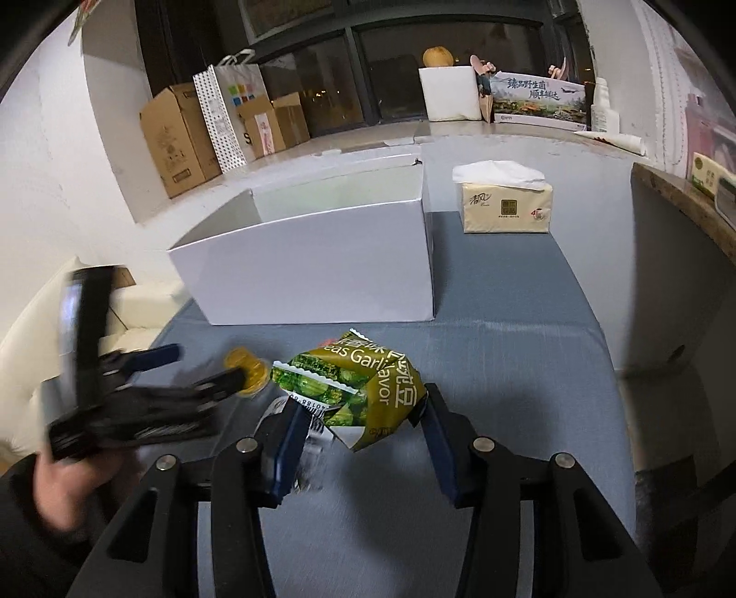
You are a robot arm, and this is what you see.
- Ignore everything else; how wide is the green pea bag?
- 1.8 inches
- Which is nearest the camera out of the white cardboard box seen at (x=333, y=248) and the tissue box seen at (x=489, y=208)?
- The white cardboard box
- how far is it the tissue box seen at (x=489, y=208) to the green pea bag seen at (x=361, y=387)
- 13.3 inches
